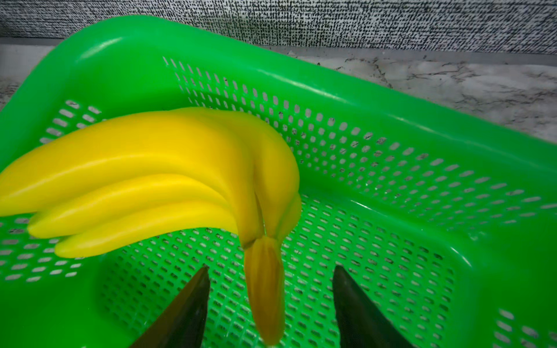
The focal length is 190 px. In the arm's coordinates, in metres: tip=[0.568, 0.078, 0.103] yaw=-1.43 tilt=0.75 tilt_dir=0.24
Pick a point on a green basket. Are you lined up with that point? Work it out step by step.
Green basket: pixel (428, 189)
Going straight down, the gripper lands at: (272, 280)
Offset right in the picture ~ 0.103 m
Offset up in the picture ~ 0.048 m
Picture right, in the arm's axes = (cos(yaw), sin(yaw)) = (cos(-1.43), sin(-1.43)) = (0.140, -0.990)
Picture up, in the arm's axes = (-sin(yaw), cos(yaw)) = (0.990, 0.140)
Move = offset right * picture right + offset up * picture up = 0.103 * (0.140, -0.990) + 0.048 * (0.990, 0.140) = (0.062, -0.095) m
Goal = tip + move = (0.568, 0.078) + (0.062, -0.095) = (0.630, -0.017) m
Distance to move = sqrt(0.062**2 + (-0.095)**2) = 0.113 m
Lined up (within 0.02 m)? 0.113 >= 0.02, so no
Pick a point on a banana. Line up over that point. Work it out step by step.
Banana: pixel (134, 195)
Going straight down, the gripper lands at: (272, 280)
Offset right in the picture ~ -0.078 m
Offset up in the picture ~ 0.039 m
Picture right, in the arm's axes = (cos(yaw), sin(yaw)) = (cos(-1.43), sin(-1.43)) = (0.140, -0.990)
Picture up, in the arm's axes = (-sin(yaw), cos(yaw)) = (0.990, 0.140)
Move = offset right * picture right + offset up * picture up = -0.078 * (0.140, -0.990) + 0.039 * (0.990, 0.140) = (0.028, 0.083) m
Goal = tip + move = (0.568, 0.078) + (0.028, 0.083) = (0.596, 0.161) m
Distance to move = sqrt(0.028**2 + 0.083**2) = 0.088 m
Lined up before moving (within 0.02 m)? 0.088 >= 0.02, so no
